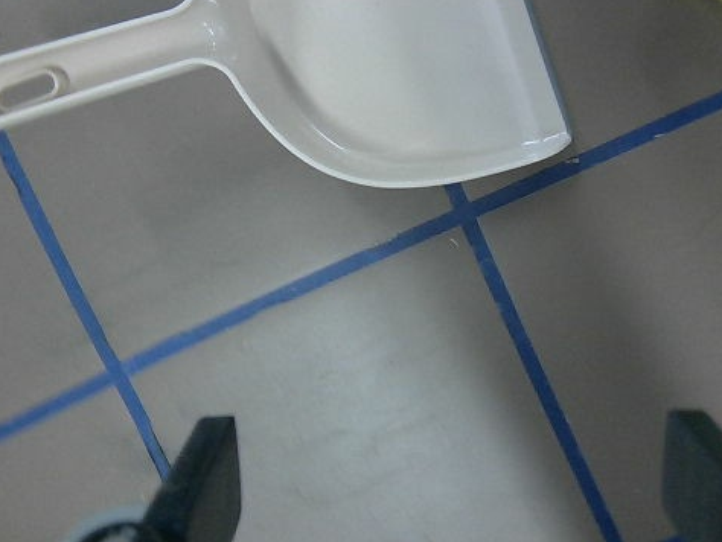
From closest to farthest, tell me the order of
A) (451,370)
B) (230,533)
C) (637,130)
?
(230,533) → (637,130) → (451,370)

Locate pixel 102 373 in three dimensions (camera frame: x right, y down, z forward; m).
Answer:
(-0.162, 0.064, 0.458)

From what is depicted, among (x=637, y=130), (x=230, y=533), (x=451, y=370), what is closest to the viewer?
(x=230, y=533)

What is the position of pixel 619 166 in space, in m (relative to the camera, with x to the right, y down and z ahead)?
(0.151, -0.061, 0.408)

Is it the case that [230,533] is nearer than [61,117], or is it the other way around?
[230,533]

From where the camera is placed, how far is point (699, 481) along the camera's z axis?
0.123 meters

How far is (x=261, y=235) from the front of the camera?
0.435 meters

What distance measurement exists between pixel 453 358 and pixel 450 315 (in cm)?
2.7

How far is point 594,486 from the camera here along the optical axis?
1.434ft

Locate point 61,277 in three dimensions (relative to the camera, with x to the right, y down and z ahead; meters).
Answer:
(-0.185, 0.004, 0.452)

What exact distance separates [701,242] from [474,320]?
14.1cm

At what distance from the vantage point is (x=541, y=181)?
1.359 feet

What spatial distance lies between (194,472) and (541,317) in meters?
0.335

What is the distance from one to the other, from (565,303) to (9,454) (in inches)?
14.38

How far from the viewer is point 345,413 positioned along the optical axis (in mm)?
446

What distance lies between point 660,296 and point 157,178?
310 millimetres

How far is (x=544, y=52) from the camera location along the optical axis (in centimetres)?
40.1

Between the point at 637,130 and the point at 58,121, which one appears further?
the point at 58,121

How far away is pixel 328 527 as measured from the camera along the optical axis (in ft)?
1.503

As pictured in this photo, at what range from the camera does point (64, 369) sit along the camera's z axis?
0.460 m

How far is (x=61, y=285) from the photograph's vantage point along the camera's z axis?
0.452 metres

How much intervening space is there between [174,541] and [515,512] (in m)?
0.374
